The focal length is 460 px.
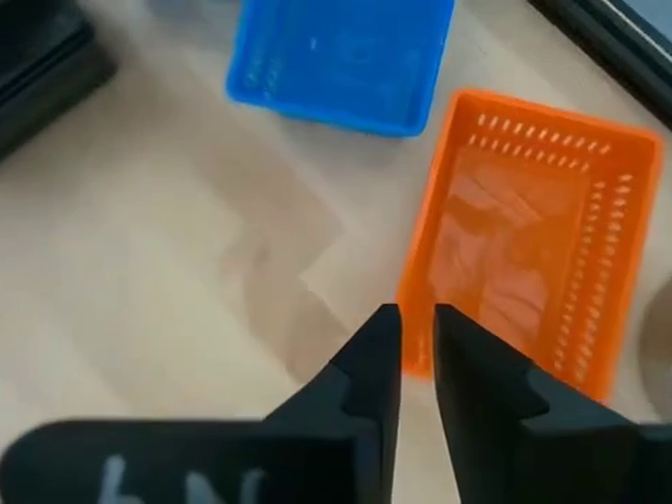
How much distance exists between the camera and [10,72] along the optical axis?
271 millimetres

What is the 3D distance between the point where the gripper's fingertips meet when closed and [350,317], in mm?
186

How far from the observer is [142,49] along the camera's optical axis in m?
0.326

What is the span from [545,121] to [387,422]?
9.16 inches

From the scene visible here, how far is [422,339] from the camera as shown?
280mm

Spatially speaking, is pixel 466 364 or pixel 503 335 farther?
pixel 503 335

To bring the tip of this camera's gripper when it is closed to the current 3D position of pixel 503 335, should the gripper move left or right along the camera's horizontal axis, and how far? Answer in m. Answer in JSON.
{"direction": "right", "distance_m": 0.085}

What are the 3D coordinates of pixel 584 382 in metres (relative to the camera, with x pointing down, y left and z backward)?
(0.073, -0.139, -0.239)

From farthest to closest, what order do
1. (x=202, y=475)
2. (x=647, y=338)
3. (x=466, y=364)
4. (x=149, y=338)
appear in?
(x=149, y=338) > (x=647, y=338) > (x=466, y=364) > (x=202, y=475)

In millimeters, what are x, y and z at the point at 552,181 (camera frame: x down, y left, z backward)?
(-46, -139, -279)

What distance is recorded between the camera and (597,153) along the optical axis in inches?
10.03

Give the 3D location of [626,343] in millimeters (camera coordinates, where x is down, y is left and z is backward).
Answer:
(57, -182, -266)

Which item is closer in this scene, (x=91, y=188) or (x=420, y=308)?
(x=420, y=308)

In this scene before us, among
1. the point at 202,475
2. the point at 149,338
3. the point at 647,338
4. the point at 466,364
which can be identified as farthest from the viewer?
the point at 149,338

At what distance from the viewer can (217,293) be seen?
1.004 ft

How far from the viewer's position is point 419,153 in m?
0.291

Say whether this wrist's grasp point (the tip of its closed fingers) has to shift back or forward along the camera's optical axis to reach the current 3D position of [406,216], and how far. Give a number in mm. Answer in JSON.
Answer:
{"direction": "forward", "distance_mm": 182}

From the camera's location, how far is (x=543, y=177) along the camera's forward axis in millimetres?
280

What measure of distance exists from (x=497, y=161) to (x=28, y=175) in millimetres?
320

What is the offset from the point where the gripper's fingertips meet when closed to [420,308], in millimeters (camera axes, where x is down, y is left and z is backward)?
(17, -34, -176)

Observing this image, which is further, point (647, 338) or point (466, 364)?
point (647, 338)

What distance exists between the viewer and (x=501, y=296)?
278mm

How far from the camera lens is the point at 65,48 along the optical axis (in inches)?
10.72

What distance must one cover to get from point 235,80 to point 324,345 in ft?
0.550

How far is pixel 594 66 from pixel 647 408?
8.71 inches

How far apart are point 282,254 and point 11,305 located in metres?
0.189
